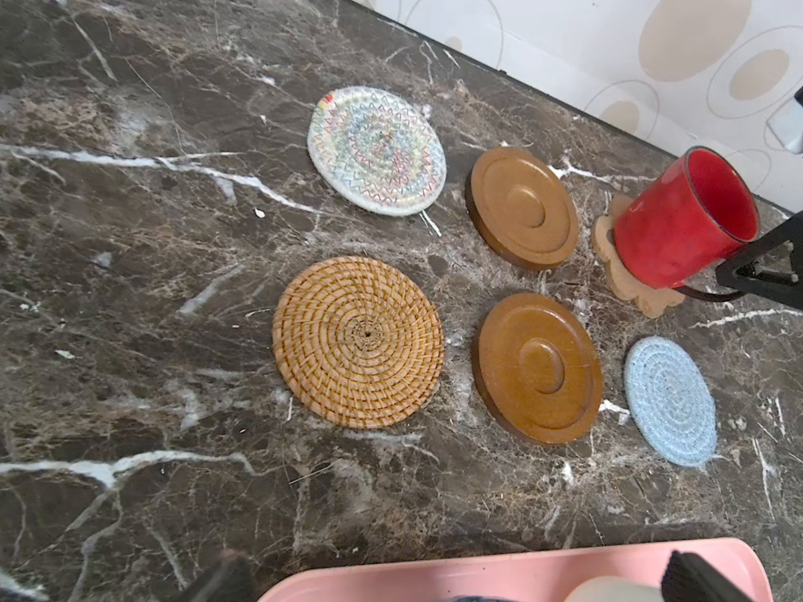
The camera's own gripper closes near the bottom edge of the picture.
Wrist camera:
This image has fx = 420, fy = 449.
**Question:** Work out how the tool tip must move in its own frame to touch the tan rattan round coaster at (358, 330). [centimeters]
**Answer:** It's 5.9 centimeters to the left, 2.1 centimeters down and 17.6 centimeters forward in the gripper's frame.

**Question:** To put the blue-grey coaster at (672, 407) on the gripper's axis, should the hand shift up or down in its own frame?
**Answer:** For pointing at the blue-grey coaster at (672, 407), the required vertical shift in gripper coordinates is down.

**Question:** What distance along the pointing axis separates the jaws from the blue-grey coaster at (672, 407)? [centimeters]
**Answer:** Close to 23.5 centimeters.

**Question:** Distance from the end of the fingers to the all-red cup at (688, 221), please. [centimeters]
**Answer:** 33.3 centimeters from the fingertips.

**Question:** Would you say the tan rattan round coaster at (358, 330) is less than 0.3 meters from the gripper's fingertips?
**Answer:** yes

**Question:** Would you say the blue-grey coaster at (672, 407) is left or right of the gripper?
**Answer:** right

